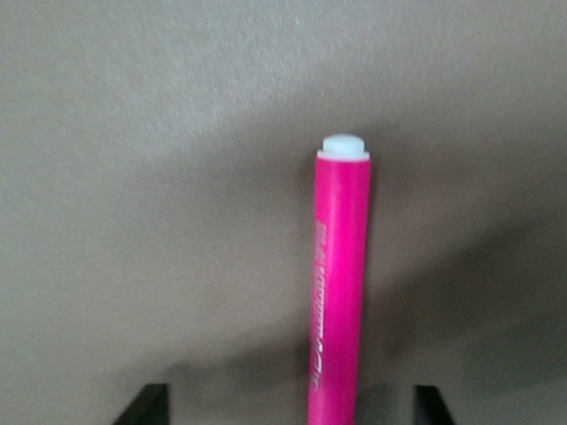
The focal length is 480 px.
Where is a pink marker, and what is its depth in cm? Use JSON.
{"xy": [344, 160], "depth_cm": 12.9}
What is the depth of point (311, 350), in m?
0.150
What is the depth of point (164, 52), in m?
0.138
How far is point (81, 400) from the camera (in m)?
0.166
